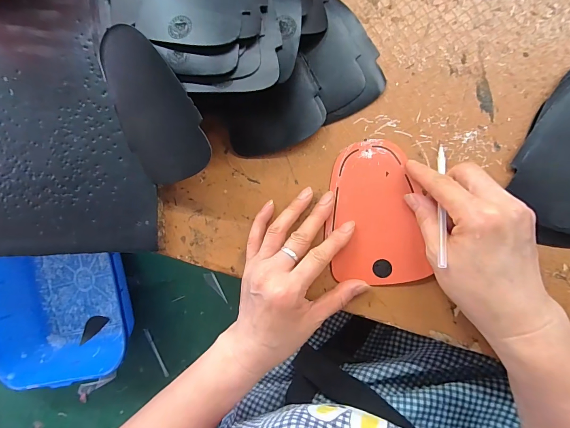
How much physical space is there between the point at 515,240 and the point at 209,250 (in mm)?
263

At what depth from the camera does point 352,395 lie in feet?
1.149

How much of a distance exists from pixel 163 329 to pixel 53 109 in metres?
0.931

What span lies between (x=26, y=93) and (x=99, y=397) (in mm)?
1194

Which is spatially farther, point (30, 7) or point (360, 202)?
point (30, 7)

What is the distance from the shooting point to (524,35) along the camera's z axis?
28.7cm

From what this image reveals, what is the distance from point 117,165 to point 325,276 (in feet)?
0.802

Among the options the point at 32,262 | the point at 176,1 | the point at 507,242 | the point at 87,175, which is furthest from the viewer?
the point at 32,262

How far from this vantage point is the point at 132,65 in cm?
27.3

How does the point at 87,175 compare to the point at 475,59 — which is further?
the point at 87,175

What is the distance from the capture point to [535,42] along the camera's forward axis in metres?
0.286

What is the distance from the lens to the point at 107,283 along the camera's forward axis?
1131 millimetres

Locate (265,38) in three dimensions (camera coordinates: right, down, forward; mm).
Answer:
(-17, -149, 273)

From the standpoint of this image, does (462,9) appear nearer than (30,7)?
Yes

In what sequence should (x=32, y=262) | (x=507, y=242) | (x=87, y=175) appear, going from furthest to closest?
(x=32, y=262), (x=87, y=175), (x=507, y=242)

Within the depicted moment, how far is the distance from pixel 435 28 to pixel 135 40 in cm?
26.6

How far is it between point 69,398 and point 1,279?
0.492 metres

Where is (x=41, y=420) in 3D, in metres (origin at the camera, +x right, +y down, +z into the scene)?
(-0.916, 0.776, 1.180)

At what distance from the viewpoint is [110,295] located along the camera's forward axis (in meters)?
1.132

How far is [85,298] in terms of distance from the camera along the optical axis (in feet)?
3.752

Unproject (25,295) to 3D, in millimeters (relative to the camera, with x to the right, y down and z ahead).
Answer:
(-937, 293, 1131)

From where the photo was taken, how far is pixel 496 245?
0.722 feet

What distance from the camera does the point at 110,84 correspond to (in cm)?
29.3
